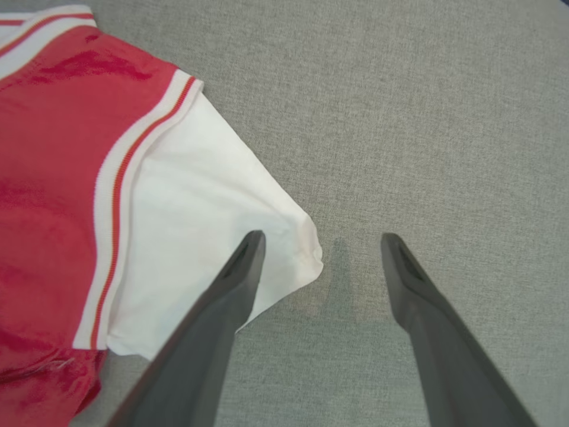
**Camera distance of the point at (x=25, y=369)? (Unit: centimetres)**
15.1 centimeters

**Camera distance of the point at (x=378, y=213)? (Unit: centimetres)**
17.9 centimeters

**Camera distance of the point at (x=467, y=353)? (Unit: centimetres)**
5.7 centimeters

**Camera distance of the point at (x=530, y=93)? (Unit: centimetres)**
19.9 centimeters

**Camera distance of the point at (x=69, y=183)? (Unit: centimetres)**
15.6 centimeters

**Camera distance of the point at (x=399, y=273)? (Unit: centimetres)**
8.4 centimeters

